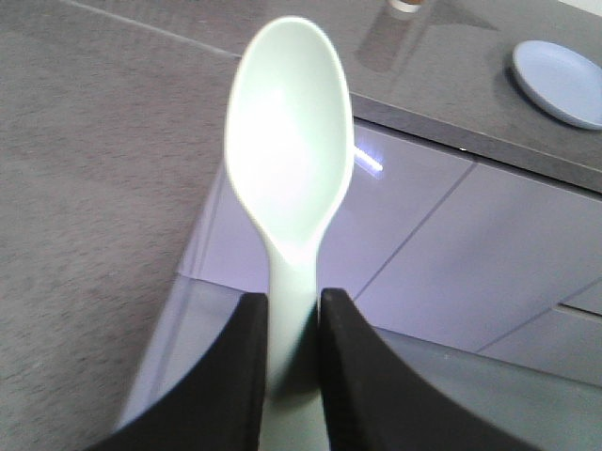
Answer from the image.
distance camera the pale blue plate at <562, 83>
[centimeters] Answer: around 86.2 centimeters
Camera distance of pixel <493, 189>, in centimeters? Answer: around 80.9 centimeters
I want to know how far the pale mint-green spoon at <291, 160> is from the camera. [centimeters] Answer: around 13.8 centimeters
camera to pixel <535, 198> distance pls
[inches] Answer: around 31.9 inches
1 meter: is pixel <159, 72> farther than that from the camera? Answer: no
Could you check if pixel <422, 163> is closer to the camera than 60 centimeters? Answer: no
